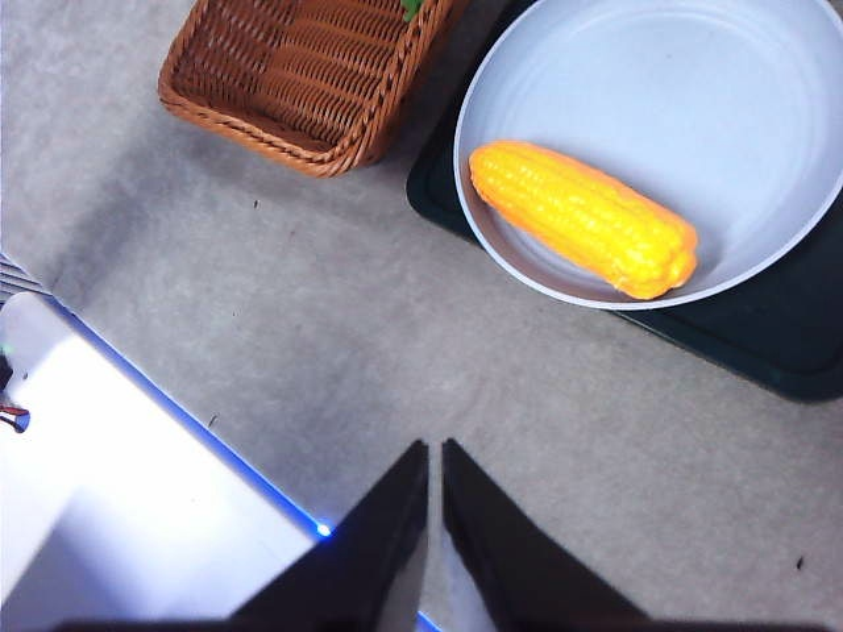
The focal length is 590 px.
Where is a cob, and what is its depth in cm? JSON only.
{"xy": [580, 217], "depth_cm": 29.1}
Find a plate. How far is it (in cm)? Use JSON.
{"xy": [738, 79], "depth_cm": 31.7}
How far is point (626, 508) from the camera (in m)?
0.29
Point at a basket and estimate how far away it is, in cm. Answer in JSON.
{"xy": [310, 73], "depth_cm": 44.1}
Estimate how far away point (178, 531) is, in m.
0.40
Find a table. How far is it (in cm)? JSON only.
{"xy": [265, 303], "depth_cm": 41.5}
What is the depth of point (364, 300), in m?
0.38
